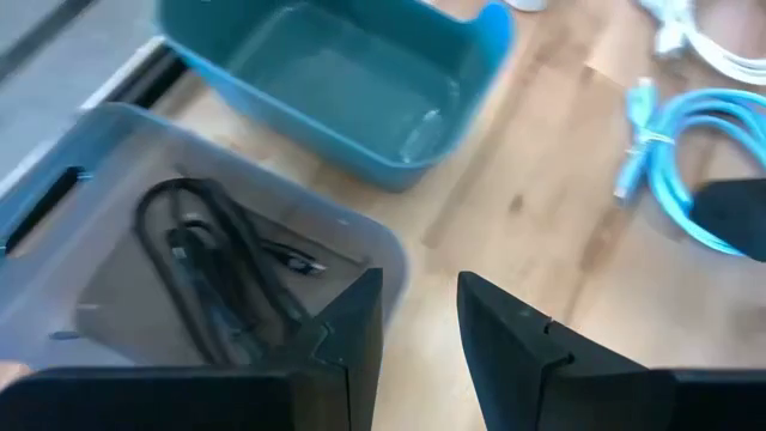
For this image, determine the depth of the grey bin at pixel (x=80, y=283). Answer in a sentence. Answer: Judging by eye, the grey bin at pixel (x=80, y=283) is 26.3 centimeters from the camera.
Compute the lateral displacement of the grey bin at pixel (x=80, y=283) from the center of the fingertips. Answer in a sentence. Answer: With respect to the gripper tips, the lateral displacement of the grey bin at pixel (x=80, y=283) is 22.0 centimeters left.
